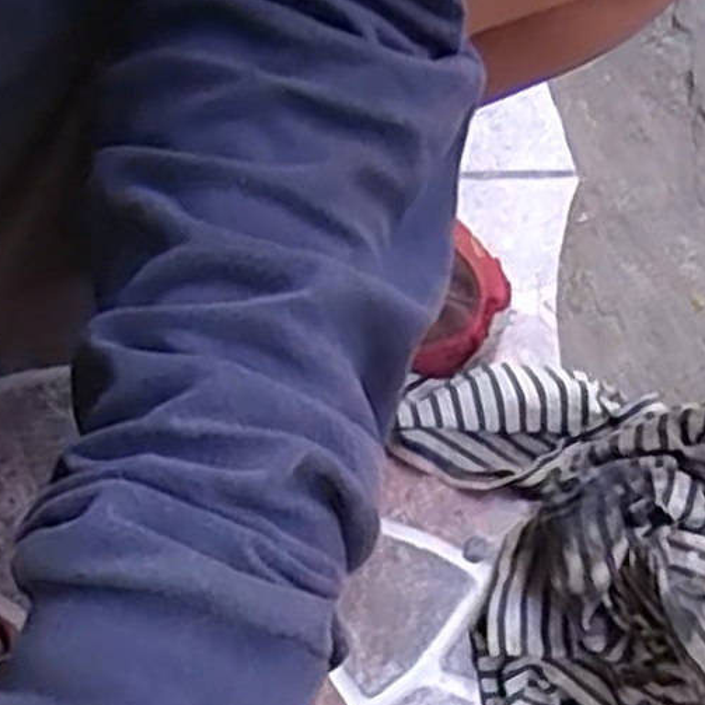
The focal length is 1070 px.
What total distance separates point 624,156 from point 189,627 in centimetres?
56.1

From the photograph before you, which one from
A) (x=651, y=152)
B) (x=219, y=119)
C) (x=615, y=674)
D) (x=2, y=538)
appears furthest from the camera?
(x=651, y=152)

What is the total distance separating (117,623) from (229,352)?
0.204 feet

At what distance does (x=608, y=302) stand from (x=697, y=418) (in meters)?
0.147

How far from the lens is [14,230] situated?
1.323ft

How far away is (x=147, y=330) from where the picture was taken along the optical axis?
0.779 feet

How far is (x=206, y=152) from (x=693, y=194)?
502 millimetres

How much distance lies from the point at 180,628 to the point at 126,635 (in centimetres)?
1.0

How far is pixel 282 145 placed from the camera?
0.256m

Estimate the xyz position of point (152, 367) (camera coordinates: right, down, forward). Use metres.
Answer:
(-0.042, 0.004, 0.231)

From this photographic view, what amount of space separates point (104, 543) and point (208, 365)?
45 millimetres

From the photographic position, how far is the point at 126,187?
10.26 inches

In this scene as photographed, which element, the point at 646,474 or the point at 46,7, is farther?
the point at 646,474

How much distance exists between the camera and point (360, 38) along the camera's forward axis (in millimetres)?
263

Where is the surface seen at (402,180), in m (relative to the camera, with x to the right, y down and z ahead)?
(0.013, -0.042, 0.269)

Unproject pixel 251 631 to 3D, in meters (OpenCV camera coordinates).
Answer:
(-0.020, 0.055, 0.209)

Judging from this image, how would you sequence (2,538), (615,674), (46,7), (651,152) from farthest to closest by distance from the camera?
1. (651,152)
2. (2,538)
3. (615,674)
4. (46,7)

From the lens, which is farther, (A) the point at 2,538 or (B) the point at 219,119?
(A) the point at 2,538

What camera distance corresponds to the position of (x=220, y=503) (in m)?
0.217

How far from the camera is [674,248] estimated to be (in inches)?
26.08

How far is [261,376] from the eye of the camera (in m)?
0.234

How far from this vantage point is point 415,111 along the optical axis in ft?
0.866

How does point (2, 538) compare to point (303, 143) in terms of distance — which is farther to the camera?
point (2, 538)
